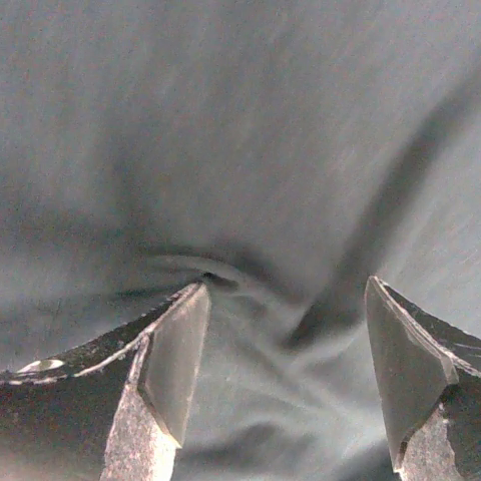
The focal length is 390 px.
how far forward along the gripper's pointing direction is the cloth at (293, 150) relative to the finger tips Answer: The cloth at (293, 150): 1.3 inches.
